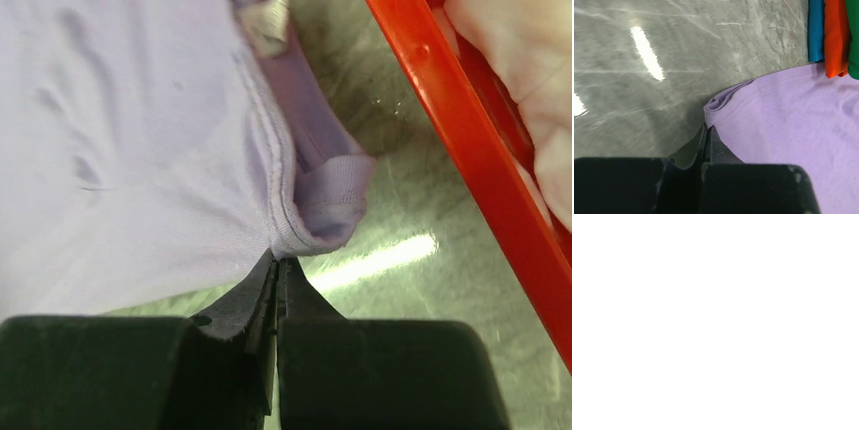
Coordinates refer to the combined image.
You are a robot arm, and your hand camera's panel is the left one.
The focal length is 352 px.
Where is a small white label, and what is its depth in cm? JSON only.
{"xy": [266, 25], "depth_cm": 18.9}
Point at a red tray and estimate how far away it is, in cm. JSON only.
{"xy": [465, 153], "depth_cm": 10.4}
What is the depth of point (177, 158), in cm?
25.5
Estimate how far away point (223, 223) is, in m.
0.246
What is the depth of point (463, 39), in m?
0.150
